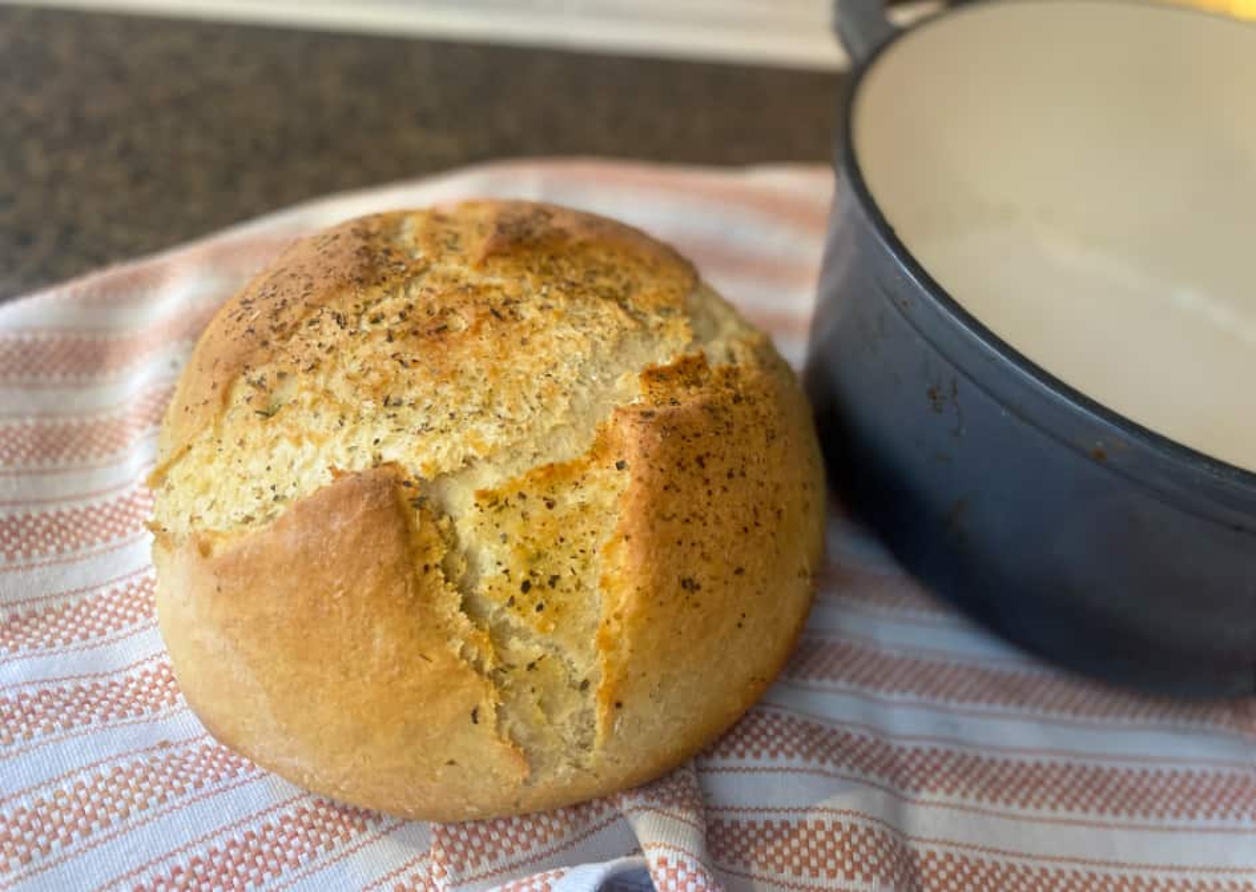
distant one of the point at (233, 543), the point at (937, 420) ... The point at (937, 420)
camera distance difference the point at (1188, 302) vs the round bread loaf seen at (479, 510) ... 0.16 metres
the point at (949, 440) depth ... 0.54 metres
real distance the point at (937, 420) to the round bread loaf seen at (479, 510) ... 0.17 metres
